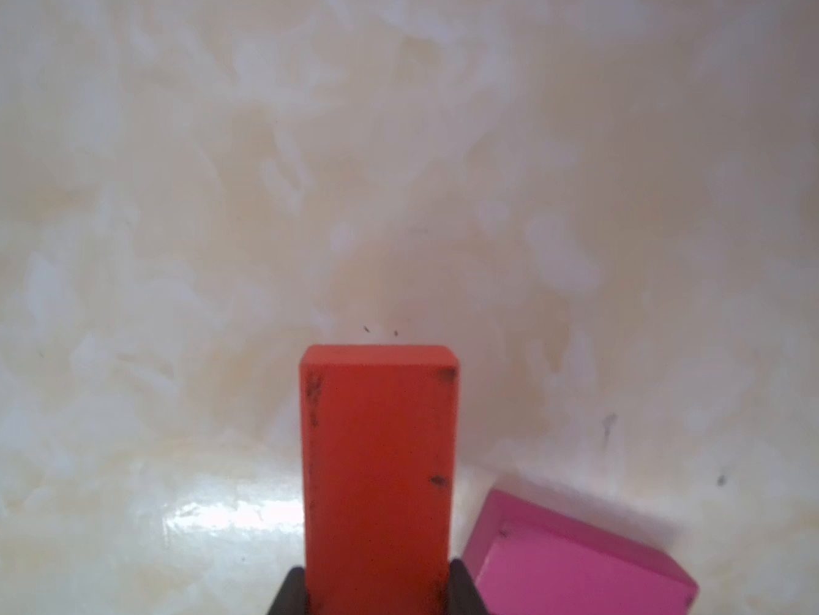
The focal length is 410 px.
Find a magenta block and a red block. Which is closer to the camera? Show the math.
Magenta block: at (567, 578), depth ≈ 11.7 cm
Red block: at (379, 394), depth ≈ 7.5 cm
Depths: 7.5 < 11.7
Closer to the camera: red block
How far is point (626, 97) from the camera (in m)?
0.108
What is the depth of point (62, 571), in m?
0.141
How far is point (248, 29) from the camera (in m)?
0.109
